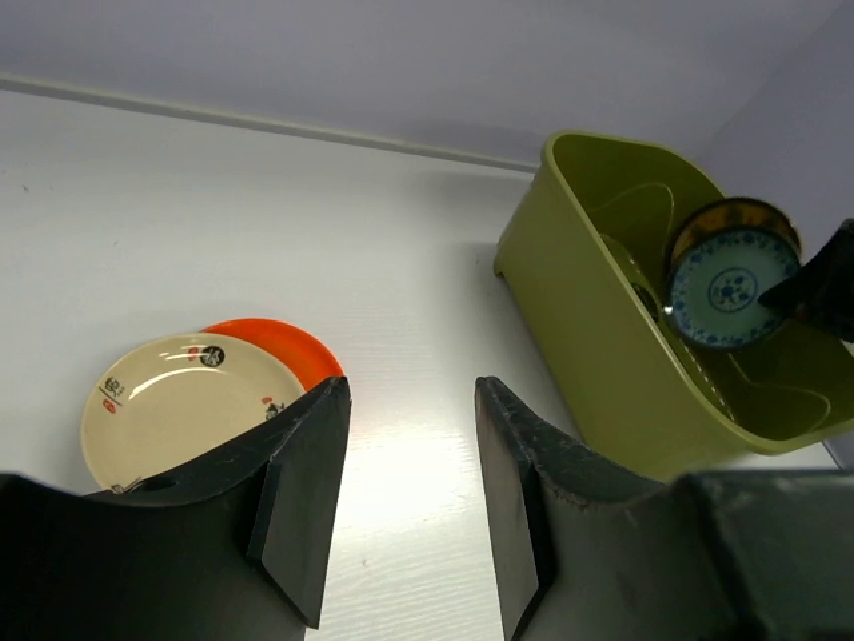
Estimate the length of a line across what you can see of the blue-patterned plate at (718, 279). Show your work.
Actual span: about 13.5 cm
Opposite edges: (712, 348), (747, 229)
Apparent span = sqrt((747 - 712)^2 + (348 - 229)^2) = 124 px
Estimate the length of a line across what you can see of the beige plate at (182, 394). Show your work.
Actual span: about 13.6 cm
Opposite edges: (82, 444), (266, 352)
Apparent span = sqrt((266 - 82)^2 + (444 - 352)^2) = 206 px
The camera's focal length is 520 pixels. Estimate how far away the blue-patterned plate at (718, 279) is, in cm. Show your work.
Distance = focal length * actual span / apparent span = 520 * 13.5 / 124 = 56.6 cm
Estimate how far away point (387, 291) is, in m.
0.546
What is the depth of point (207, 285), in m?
0.468
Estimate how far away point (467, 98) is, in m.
0.727
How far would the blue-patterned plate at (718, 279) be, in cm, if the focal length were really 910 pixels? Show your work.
Distance = focal length * actual span / apparent span = 910 * 13.5 / 124 = 99.1 cm
